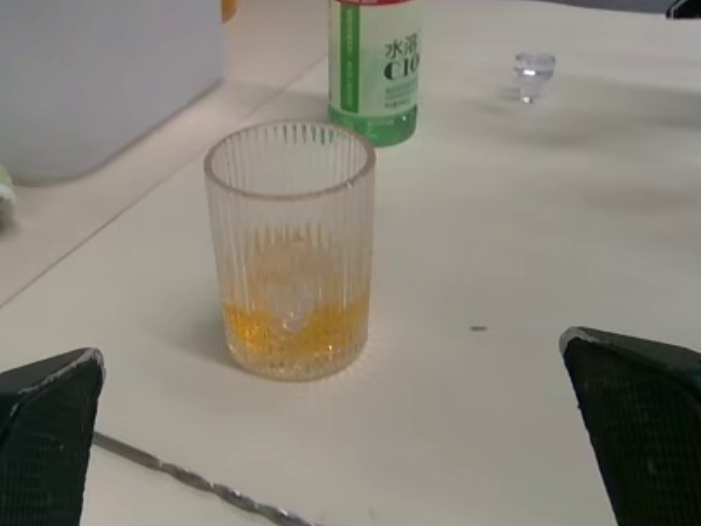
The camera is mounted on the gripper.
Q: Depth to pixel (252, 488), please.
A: 0.255 meters
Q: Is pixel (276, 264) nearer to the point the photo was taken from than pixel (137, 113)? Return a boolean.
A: true
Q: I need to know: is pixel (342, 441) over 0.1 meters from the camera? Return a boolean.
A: true
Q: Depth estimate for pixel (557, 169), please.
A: 0.459 meters
